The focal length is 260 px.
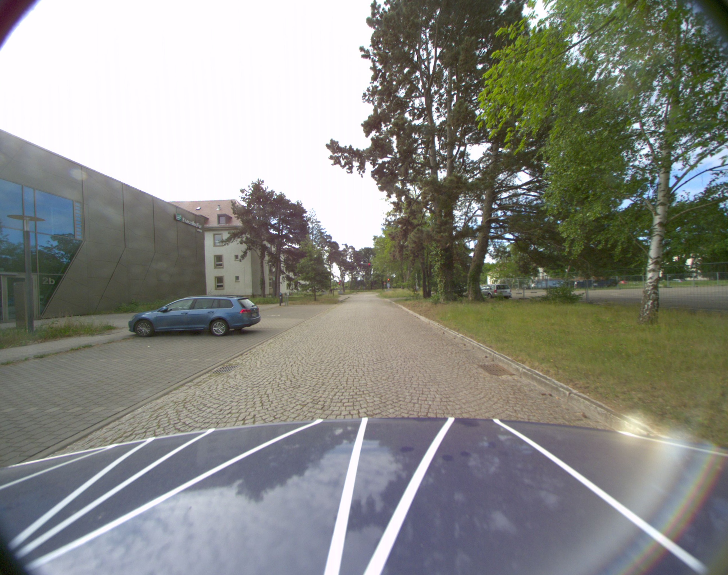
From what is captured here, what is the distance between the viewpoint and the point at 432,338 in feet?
27.4

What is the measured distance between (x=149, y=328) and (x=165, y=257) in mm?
18284

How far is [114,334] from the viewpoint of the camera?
10.5 meters

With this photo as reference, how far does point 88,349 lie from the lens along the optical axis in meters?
7.70

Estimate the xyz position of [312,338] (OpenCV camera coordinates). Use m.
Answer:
(-1.88, 1.70, 9.06)

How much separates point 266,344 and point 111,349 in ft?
15.0

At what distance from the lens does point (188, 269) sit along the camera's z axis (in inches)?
1042

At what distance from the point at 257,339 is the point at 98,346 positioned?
4.84 metres

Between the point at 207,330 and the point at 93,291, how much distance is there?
1485 cm

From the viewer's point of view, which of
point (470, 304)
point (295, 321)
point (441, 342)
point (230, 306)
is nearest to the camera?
point (441, 342)

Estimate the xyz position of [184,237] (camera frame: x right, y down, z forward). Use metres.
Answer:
(-18.34, -5.31, 25.99)

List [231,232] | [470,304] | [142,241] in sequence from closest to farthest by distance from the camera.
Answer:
[470,304] → [142,241] → [231,232]

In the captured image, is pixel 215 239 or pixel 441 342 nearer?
pixel 441 342

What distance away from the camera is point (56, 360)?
6.77m

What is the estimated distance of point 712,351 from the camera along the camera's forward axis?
4.52 metres

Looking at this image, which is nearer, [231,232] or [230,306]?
[230,306]

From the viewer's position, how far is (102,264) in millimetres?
17847

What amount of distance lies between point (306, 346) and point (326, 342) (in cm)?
68

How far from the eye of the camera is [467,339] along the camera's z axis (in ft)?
24.0

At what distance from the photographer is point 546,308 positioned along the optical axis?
1025 cm

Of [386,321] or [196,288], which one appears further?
[196,288]

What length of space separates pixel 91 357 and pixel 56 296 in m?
13.6

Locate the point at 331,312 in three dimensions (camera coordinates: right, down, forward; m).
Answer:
(-2.42, 1.62, 18.34)
